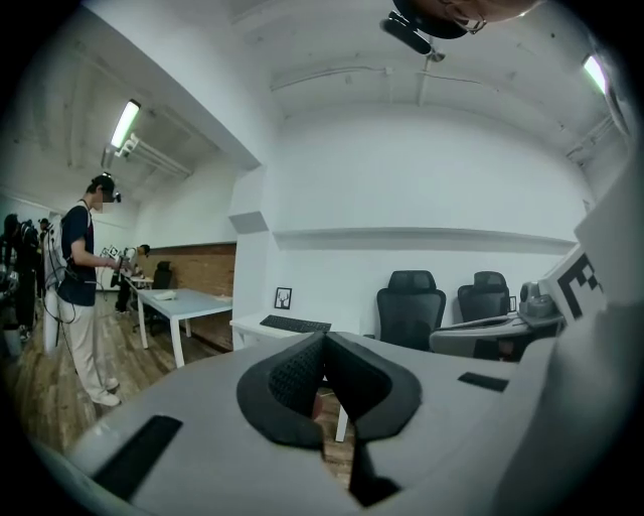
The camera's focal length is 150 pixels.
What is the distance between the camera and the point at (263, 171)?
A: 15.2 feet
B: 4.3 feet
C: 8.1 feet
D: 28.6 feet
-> B
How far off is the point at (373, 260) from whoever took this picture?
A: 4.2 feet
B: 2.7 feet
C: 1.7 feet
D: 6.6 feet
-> A
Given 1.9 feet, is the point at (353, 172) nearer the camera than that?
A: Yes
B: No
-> B
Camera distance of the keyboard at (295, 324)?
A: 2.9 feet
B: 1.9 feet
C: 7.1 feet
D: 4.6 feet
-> A
